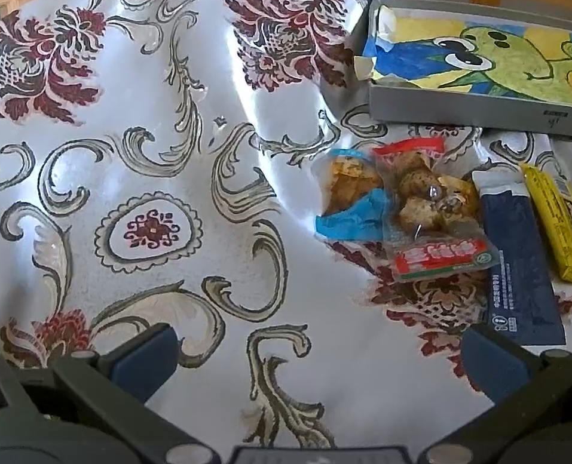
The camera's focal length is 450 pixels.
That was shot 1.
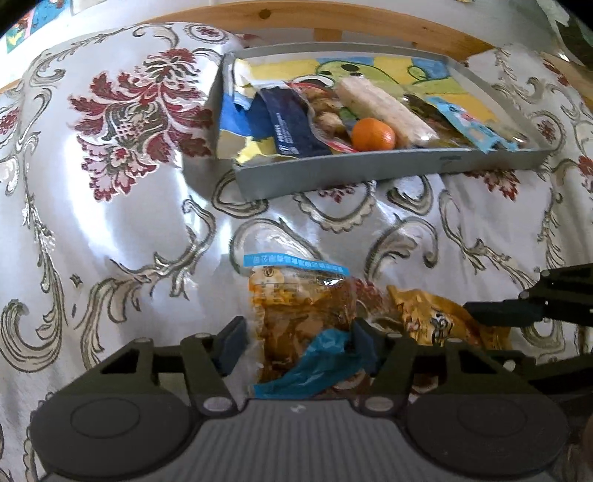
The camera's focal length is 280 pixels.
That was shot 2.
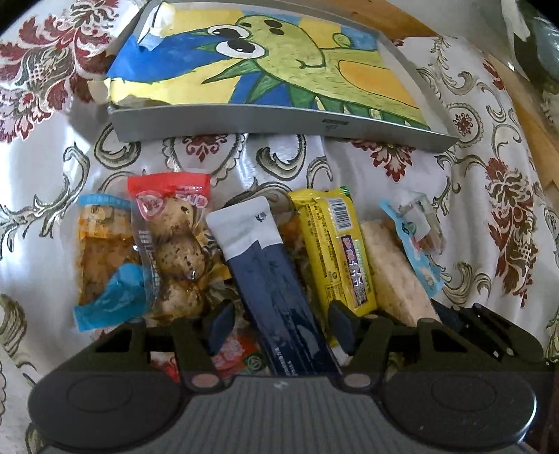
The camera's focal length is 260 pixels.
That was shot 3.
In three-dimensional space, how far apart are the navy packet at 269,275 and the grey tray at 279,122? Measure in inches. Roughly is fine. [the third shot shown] around 4 in
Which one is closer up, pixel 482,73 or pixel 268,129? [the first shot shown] pixel 268,129
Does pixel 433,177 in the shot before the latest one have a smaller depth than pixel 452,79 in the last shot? yes
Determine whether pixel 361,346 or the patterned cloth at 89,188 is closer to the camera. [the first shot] pixel 361,346
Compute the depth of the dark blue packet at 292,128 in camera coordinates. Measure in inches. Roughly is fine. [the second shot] around 8 in
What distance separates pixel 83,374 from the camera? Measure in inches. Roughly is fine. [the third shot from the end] around 3 in
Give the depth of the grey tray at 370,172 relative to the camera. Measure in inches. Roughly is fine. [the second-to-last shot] around 7 in
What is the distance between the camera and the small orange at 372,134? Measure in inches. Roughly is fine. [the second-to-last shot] around 7 in
